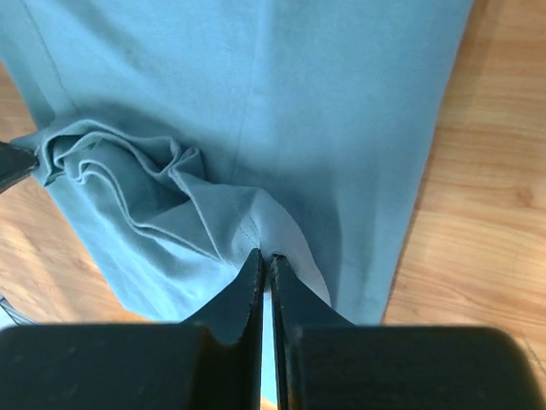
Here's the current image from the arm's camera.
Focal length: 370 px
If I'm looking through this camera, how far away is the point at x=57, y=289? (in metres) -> 0.520 m
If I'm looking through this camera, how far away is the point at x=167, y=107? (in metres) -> 0.193 m
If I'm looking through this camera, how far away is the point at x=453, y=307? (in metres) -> 0.187 m
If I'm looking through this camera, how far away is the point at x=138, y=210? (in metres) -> 0.205 m
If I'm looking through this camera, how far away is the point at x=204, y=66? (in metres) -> 0.168 m
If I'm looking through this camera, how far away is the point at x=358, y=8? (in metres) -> 0.126 m
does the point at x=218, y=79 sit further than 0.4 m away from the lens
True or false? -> false
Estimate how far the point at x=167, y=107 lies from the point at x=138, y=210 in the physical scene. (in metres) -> 0.058 m
